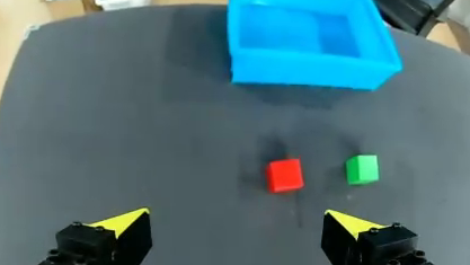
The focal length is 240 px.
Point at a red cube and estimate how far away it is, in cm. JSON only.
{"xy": [285, 177], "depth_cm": 23.7}
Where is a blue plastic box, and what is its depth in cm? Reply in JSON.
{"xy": [302, 29], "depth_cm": 34.5}
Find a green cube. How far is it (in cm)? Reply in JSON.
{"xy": [363, 166], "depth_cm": 24.7}
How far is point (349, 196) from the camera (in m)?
0.263
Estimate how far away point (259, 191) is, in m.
0.258
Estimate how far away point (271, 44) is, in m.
0.328
